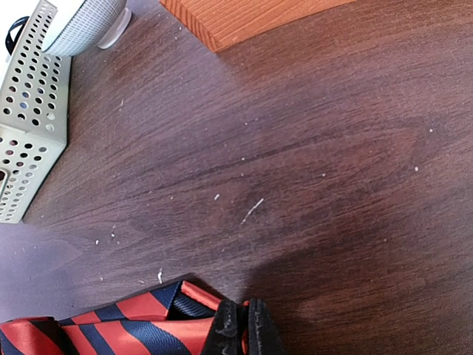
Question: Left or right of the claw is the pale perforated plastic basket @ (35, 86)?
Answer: left

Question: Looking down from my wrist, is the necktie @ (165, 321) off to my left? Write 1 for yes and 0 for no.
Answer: 1

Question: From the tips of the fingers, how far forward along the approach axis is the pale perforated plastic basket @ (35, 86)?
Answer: 13.7 cm

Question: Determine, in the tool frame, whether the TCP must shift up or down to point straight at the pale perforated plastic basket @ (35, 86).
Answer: up

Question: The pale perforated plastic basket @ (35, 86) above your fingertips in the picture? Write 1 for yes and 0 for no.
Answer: 1

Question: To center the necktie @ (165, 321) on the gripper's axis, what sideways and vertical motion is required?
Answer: 3.9 cm left; 2.3 cm down

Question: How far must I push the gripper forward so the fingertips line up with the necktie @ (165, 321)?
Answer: 0.7 cm

